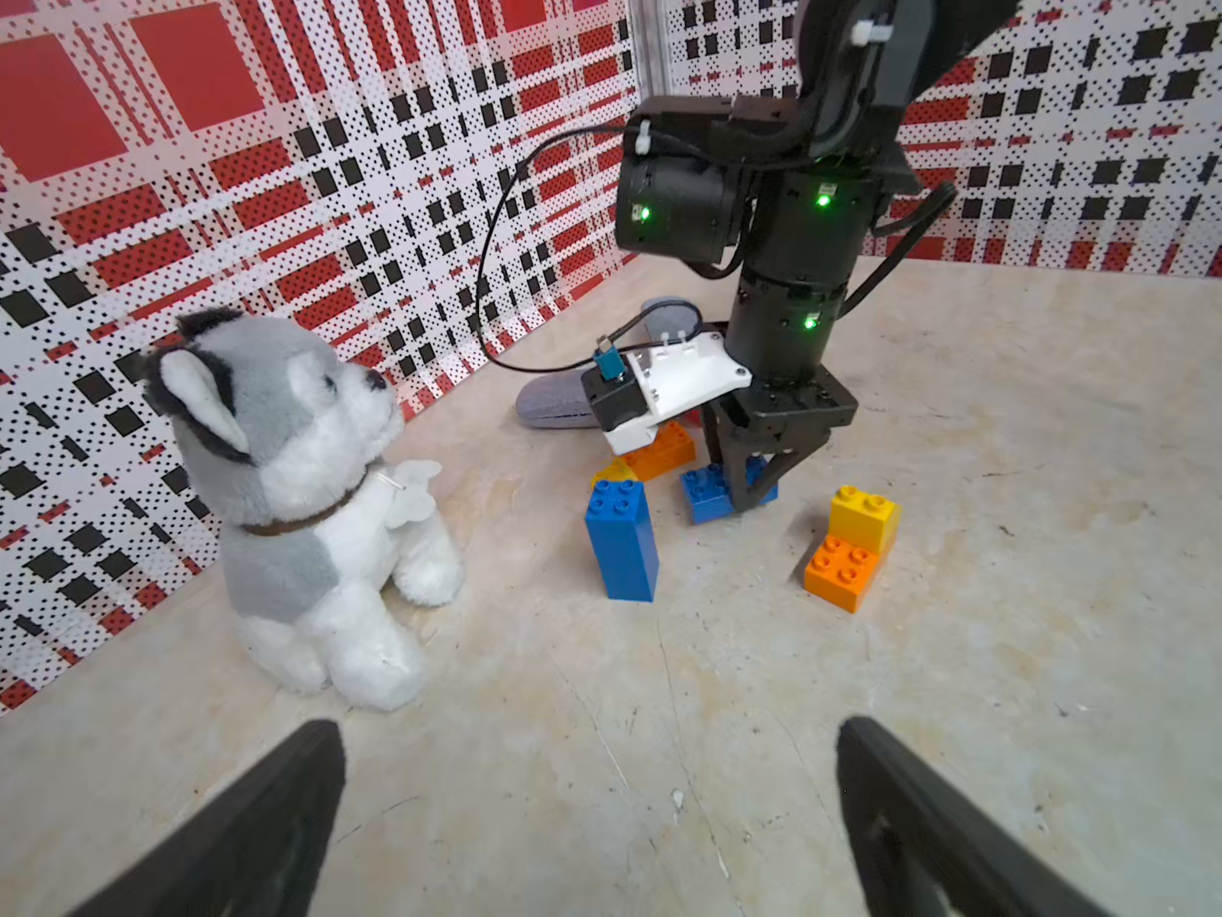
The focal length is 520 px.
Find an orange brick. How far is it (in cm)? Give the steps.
Pixel: (843, 565)
Edges: (826, 599), (853, 545)
Size in pixels = sqrt((853 - 826)^2 + (599 - 545)^2) = 60 px
Actual size ≈ 3.6 cm
Distance from the camera = focal length * actual size / size in pixels = 520 * 3.6 / 60 = 31.2 cm
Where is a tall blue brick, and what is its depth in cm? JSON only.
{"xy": [619, 520], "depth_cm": 31.0}
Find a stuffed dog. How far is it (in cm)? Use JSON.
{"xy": [288, 422], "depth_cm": 26.5}
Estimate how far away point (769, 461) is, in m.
0.345
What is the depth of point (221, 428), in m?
0.245
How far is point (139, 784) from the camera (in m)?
0.337
